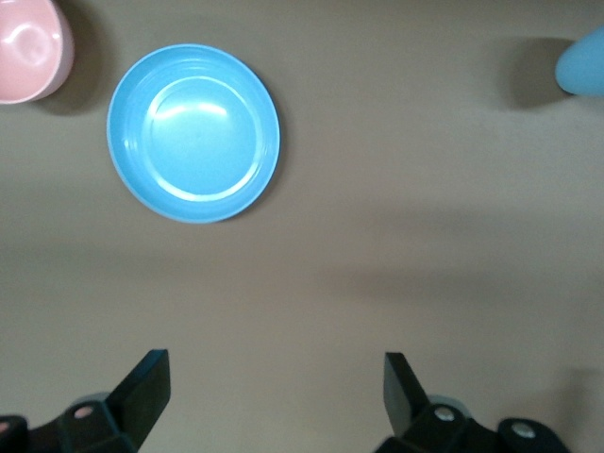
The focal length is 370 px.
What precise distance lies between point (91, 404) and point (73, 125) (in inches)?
16.92

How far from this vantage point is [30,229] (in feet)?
1.538

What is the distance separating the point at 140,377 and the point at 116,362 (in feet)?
1.509

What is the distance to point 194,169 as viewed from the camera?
440 millimetres

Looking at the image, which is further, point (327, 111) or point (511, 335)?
point (511, 335)

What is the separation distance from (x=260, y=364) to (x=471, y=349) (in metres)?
0.289

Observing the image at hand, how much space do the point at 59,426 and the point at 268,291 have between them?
1.247 ft

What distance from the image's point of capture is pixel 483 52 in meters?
0.408

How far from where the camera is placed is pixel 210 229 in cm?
46.3

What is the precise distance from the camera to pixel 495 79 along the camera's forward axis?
41.4 cm

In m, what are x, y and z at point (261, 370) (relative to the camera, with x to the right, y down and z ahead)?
(-0.059, 0.199, 0.508)

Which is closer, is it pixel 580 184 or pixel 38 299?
pixel 580 184

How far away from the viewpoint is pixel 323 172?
443 mm

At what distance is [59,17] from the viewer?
1.199 feet

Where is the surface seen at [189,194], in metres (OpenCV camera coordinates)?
(-0.141, -0.041, 0.447)

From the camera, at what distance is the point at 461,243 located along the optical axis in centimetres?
45.9

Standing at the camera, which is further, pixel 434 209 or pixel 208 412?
pixel 208 412
